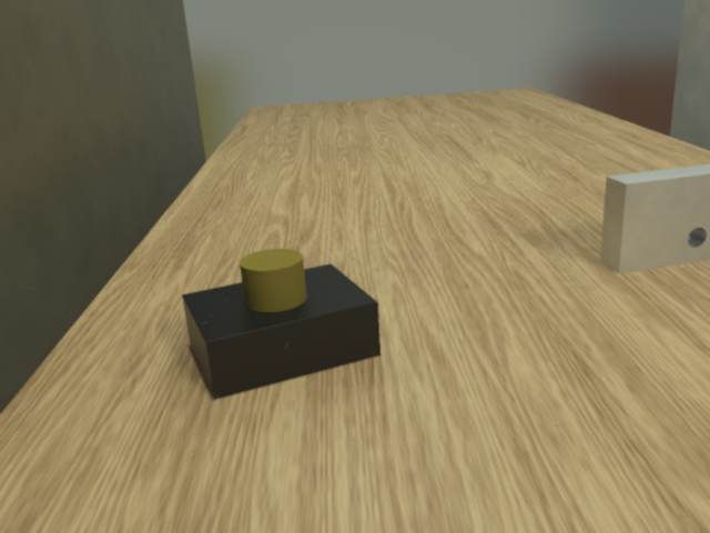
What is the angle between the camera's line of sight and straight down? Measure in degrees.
69 degrees.
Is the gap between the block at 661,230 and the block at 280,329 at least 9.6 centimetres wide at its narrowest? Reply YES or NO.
YES.
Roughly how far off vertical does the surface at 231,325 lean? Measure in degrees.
90 degrees.
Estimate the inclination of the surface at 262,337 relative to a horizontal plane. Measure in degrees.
90 degrees.
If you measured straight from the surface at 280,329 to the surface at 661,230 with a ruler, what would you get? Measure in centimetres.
26.7 centimetres.
